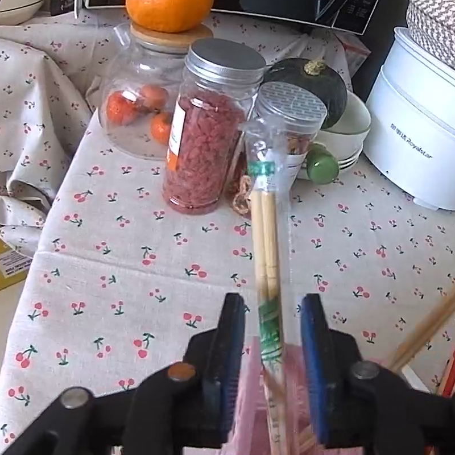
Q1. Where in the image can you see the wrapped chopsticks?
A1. [268, 258]

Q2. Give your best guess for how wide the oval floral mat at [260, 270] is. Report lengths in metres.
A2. no oval floral mat visible

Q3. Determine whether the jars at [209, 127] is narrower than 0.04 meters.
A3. nope

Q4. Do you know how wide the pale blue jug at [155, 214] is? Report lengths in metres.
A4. not found

